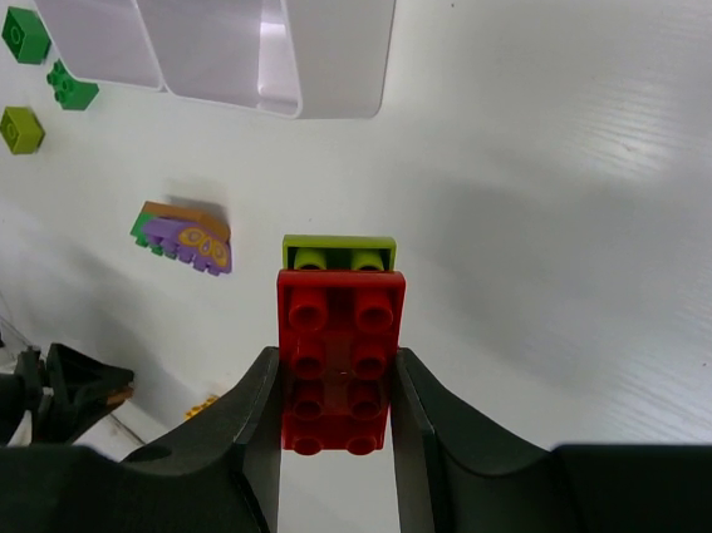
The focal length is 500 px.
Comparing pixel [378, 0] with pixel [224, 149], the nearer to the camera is pixel [378, 0].
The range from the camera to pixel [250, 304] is 36.8 cm.
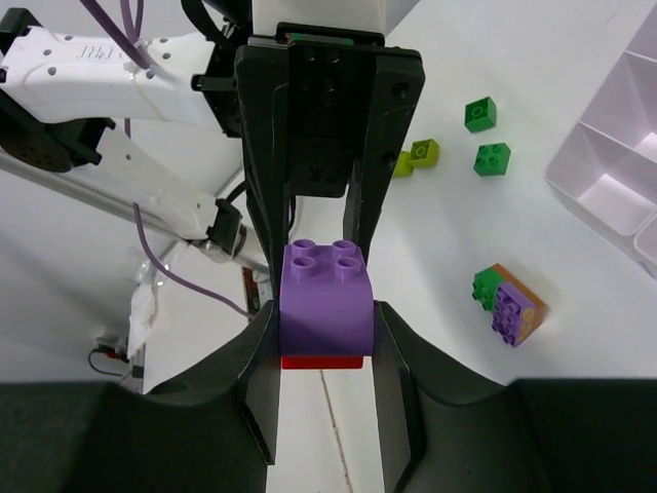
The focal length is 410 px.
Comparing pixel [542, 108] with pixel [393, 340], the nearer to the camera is pixel [393, 340].
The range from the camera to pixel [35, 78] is 31.7 cm.
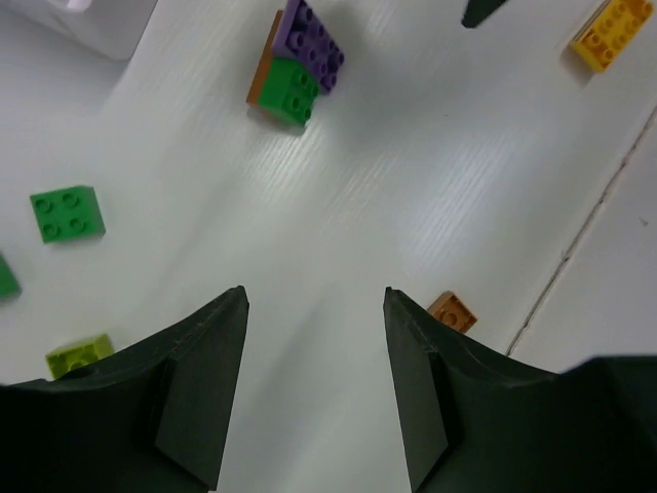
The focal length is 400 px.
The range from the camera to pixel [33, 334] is 27.2 cm.
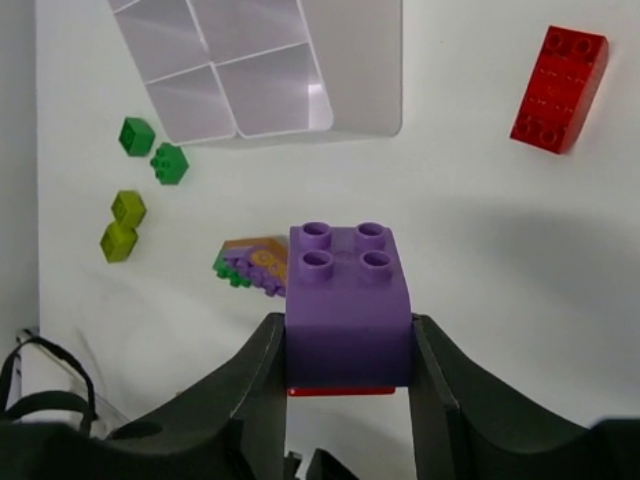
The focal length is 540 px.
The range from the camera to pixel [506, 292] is 32.8 cm.
